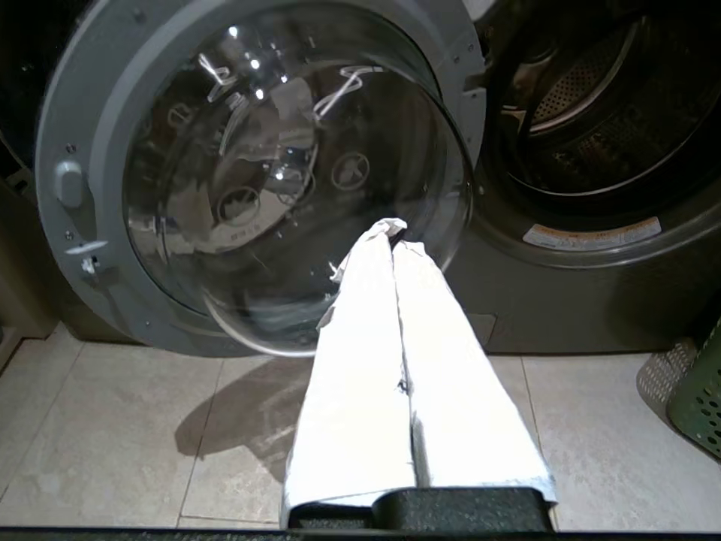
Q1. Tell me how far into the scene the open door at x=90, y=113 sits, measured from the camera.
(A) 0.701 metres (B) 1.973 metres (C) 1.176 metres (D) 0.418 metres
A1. (D) 0.418 metres

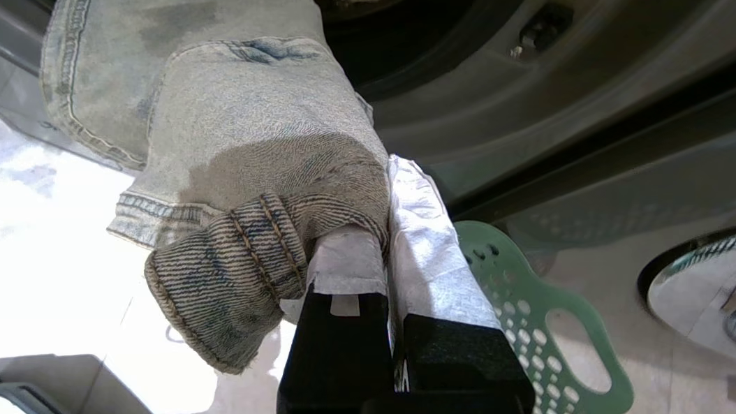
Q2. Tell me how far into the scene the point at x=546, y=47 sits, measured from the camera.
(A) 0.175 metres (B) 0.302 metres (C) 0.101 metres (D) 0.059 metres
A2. (B) 0.302 metres

